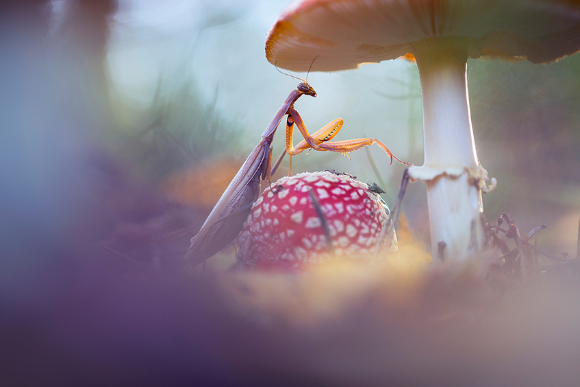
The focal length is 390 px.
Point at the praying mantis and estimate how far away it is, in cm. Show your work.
Pixel: (261, 169)
Edge pixels: (183, 258), (339, 118)
Size in the image = √((339 - 183)² + (258 - 118)²) = 210 px
True size ≈ 8.6 cm
Distance from the camera = focal length · true size / size in the image = 390 · 8.6 / 210 = 16.0 cm
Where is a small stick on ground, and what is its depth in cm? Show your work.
Pixel: (394, 212)
Edge pixels: (376, 253), (408, 169)
Size in the image = √((408 - 376)² + (253 - 169)²) = 90 px
True size ≈ 2.7 cm
Distance from the camera = focal length · true size / size in the image = 390 · 2.7 / 90 = 11.7 cm
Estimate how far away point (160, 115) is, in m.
0.234
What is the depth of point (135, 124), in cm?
22.9
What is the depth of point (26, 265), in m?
0.090
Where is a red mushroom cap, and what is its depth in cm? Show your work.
Pixel: (303, 226)
Edge pixels: (237, 237), (387, 208)
Size in the image = √((387 - 237)² + (237 - 208)²) = 153 px
True size ≈ 5.1 cm
Distance from the camera = focal length · true size / size in the image = 390 · 5.1 / 153 = 13.0 cm
